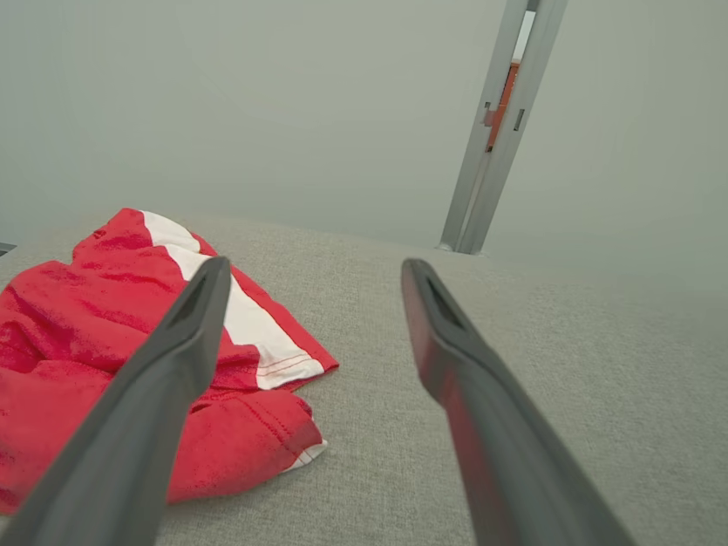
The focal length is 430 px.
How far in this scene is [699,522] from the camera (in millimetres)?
260

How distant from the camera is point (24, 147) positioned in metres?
0.743

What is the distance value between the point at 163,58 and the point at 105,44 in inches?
4.12

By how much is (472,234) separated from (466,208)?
5.1cm

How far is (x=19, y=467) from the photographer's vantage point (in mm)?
171

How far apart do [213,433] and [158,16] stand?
28.08 inches

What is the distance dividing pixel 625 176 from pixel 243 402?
782 millimetres

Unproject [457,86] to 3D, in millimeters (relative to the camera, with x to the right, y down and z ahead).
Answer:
(151, -303, 705)

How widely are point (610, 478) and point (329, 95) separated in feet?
2.091

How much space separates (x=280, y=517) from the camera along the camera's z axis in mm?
215

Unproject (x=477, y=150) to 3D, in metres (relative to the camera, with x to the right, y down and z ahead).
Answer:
(0.193, -0.212, 0.758)

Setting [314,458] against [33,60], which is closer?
[314,458]

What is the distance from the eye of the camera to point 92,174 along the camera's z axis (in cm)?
77.2

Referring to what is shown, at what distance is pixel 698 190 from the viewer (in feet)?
2.587

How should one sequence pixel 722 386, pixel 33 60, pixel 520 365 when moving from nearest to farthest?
1. pixel 520 365
2. pixel 722 386
3. pixel 33 60

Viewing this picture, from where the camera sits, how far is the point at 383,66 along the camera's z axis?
68.7 cm

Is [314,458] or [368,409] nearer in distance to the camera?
[314,458]

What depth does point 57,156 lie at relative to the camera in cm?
75.4

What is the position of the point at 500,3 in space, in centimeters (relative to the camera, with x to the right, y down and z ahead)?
(20.5, -40.5, 64.6)

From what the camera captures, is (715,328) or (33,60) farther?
(33,60)

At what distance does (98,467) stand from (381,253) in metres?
0.428

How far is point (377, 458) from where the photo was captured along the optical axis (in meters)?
0.251

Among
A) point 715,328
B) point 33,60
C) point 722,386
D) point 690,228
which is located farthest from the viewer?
point 690,228
